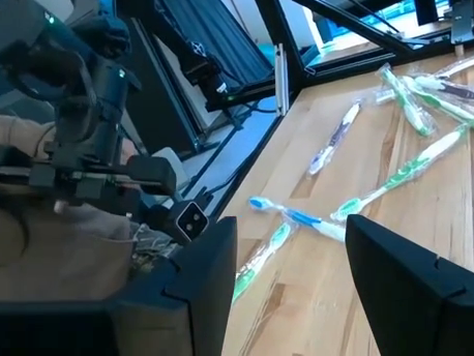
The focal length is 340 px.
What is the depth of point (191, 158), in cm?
272.2
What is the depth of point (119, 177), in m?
0.325
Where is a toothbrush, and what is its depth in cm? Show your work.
Position in the image: (411, 170)
Endpoints: (335, 220), (465, 133)
Apparent span = sqrt((465 - 335)^2 + (220 - 133)^2) = 156 px
Real span ≈ 18.9 cm
Distance from the camera = focal length * real span / apparent span = 340 * 18.9 / 156 = 41.2 cm
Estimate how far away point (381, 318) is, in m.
0.081
